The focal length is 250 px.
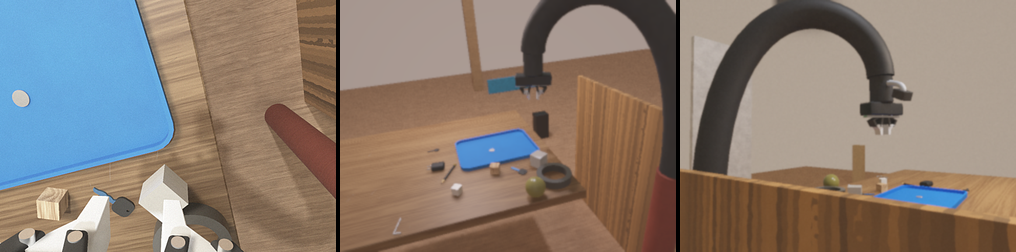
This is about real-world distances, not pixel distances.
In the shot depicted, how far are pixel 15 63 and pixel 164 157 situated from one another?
19.8 centimetres

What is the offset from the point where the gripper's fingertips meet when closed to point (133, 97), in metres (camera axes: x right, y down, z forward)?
(-0.025, -0.072, 0.179)

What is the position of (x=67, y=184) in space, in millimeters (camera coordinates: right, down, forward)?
(-134, 78, 338)

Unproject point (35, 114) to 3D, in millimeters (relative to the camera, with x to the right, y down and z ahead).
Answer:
(-156, -14, 300)

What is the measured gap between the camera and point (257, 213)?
1098mm

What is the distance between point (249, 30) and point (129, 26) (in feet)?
2.245

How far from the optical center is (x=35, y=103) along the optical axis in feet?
0.968

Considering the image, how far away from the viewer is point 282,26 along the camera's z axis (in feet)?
2.706

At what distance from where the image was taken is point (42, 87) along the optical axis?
0.944 feet

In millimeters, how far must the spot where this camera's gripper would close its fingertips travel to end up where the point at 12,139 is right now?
273

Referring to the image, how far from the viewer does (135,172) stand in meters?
0.327

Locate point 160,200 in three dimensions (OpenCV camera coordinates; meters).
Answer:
(-0.009, 0.086, 0.292)

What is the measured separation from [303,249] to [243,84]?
83.0 cm

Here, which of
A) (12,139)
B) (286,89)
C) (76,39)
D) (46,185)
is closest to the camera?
(76,39)

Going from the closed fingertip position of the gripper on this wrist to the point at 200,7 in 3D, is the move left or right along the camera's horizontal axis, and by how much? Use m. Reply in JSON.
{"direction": "right", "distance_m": 0.117}

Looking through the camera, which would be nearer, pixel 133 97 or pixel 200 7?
pixel 133 97

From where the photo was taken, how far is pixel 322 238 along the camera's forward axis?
113.2 cm

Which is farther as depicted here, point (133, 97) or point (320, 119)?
point (320, 119)

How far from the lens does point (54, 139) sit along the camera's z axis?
31.1cm

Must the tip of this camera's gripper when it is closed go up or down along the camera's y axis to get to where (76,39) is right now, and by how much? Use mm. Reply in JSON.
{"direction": "up", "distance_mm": 131}

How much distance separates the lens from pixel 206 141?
1.007 feet

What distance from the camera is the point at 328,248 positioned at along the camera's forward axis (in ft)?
3.779

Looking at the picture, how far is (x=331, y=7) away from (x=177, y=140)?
59.1 centimetres

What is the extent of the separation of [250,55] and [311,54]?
181 millimetres

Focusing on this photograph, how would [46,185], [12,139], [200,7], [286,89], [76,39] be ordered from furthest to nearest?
[286,89] > [200,7] > [46,185] > [12,139] > [76,39]

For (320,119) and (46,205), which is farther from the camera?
(320,119)
